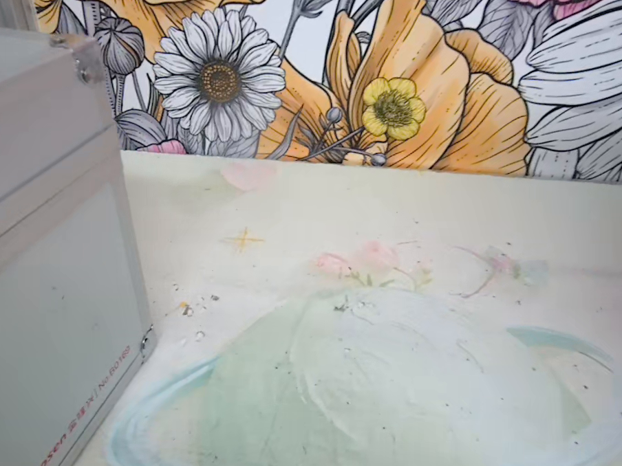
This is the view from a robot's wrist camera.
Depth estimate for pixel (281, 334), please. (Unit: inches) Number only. 10.8
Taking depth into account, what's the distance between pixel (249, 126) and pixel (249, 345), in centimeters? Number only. 25.7
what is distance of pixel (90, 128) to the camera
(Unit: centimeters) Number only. 17.5
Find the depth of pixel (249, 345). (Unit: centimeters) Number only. 26.6
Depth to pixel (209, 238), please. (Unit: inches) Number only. 13.5
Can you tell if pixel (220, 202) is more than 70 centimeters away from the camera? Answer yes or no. No.
